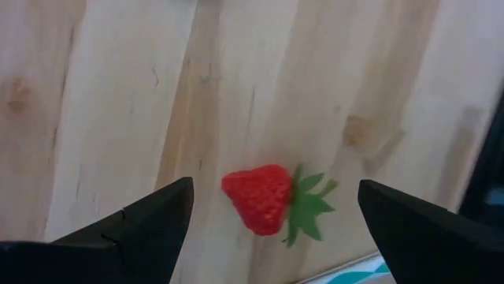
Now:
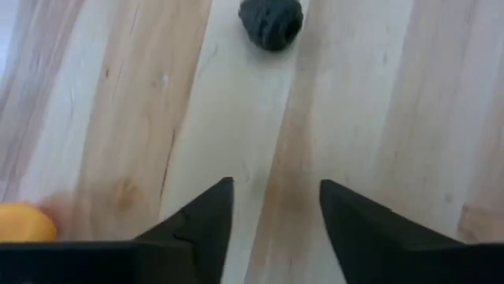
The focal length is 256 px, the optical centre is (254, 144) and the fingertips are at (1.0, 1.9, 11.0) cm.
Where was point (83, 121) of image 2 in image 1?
out of view
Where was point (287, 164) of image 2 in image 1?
[196, 67]
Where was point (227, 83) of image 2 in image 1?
out of view
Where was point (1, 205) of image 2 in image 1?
out of view
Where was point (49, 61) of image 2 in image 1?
out of view
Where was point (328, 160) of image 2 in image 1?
[237, 67]
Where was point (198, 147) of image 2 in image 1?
[101, 48]
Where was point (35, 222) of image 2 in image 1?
out of view
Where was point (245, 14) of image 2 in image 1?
out of view
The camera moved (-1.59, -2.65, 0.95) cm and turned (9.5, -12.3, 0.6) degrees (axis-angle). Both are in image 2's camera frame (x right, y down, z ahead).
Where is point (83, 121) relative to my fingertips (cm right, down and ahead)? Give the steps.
Same point in image 1: out of view, so can't triangulate
Depth ≈ 11.8 cm
Right of the camera = (x − centre x) × depth ÷ focal length = (83 − 254) × 11.8 ÷ 256 = -7.9 cm
Down from the camera = (y − centre y) × depth ÷ focal length = (121 − 144) × 11.8 ÷ 256 = -1.1 cm
Offset = (right, down, depth) − fingertips = (-7.9, -1.1, 11.8) − (1.0, 1.9, 11.0) = (-8.9, -3.0, 0.8) cm
Between the fingers? no
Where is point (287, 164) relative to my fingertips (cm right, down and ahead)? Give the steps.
Same point in image 1: (196, 67)
Lens distortion: small
With the camera's turn undone = (196, 67) rotated by (-9.5, 12.3, -0.6) degrees = (252, 113)
Shift in y = 113 − 164 = -51 px
Pixels from centre = 113 − 144 = -31 px
Depth = (focal length × move down − pixels from centre × move ahead) ÷ shift = (256 × (-2.65) − (-31) × 0.95) ÷ (-51) = (-678.4 − (-29.45)) ÷ (-51) = -648.95 ÷ (-51) = 12.7 cm
Right of the camera = (x − centre x) × depth ÷ focal length = (287 − 254) × 12.7 ÷ 256 = 1.6 cm
Down from the camera = (y − centre y) × depth ÷ focal length = (164 − 144) × 12.7 ÷ 256 = 1.0 cm
Offset = (right, down, depth) − fingertips = (1.6, 1.0, 12.7) − (1.0, 1.9, 11.0) = (0.6, -0.9, 1.7) cm
Between the fingers? no
